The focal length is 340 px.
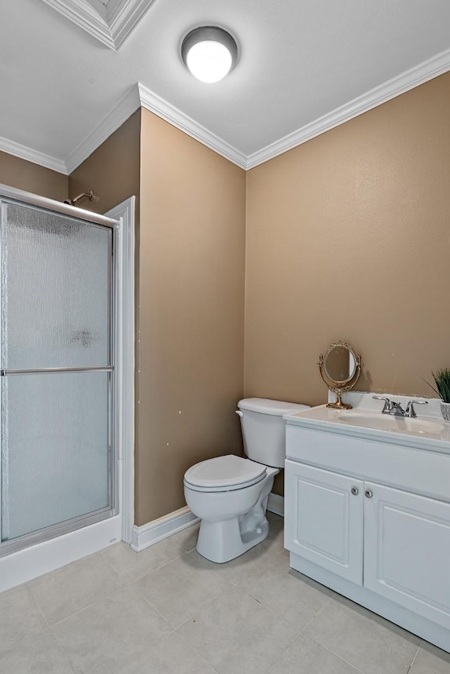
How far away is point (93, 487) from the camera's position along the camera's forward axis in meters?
1.85

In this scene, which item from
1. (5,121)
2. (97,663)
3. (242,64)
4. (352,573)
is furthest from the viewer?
(5,121)

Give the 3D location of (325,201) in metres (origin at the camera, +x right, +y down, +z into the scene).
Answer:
(0.59, -0.80, 2.07)

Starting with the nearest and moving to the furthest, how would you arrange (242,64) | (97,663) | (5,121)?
1. (97,663)
2. (242,64)
3. (5,121)

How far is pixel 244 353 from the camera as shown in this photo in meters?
2.48

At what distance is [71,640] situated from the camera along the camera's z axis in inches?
47.8

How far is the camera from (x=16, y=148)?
92.3 inches

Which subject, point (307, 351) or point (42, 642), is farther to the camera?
point (307, 351)

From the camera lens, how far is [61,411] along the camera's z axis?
1.76 m

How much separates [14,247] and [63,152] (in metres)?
1.20

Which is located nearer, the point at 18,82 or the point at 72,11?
the point at 72,11

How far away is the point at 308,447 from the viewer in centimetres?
156

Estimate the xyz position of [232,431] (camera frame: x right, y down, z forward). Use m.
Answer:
(0.05, 0.66, 2.35)

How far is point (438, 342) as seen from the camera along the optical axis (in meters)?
1.63

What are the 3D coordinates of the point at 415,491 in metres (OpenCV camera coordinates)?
(0.70, 0.57, 1.26)

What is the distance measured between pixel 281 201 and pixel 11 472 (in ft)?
7.15

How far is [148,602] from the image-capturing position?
4.62 ft

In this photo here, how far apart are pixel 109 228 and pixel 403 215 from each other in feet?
5.19

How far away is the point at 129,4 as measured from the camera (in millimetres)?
1403

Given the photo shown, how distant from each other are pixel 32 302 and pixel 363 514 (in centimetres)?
178

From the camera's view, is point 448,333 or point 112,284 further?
point 112,284

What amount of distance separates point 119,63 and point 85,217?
739 millimetres

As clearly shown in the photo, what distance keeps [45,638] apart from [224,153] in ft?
8.84
